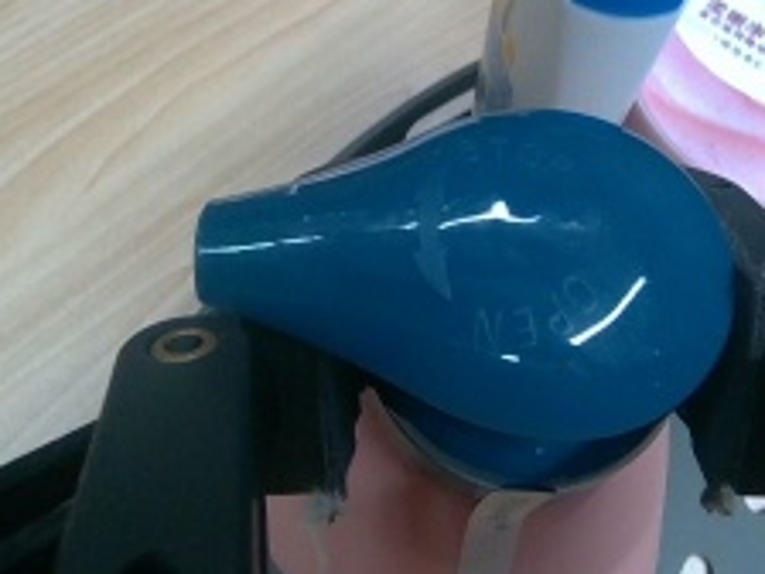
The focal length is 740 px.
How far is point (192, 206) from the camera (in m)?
0.249
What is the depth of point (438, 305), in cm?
7.6
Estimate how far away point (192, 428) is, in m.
0.062
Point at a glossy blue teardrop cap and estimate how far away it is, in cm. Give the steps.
Pixel: (496, 261)
Edges: (339, 168), (691, 391)
Size in pixels = √((691 − 339)² + (391 − 168)²) = 417 px
Actual size ≈ 4.5 cm
Distance from the camera = focal length × actual size ÷ size in pixels = 740 × 4.5 ÷ 417 = 8.0 cm
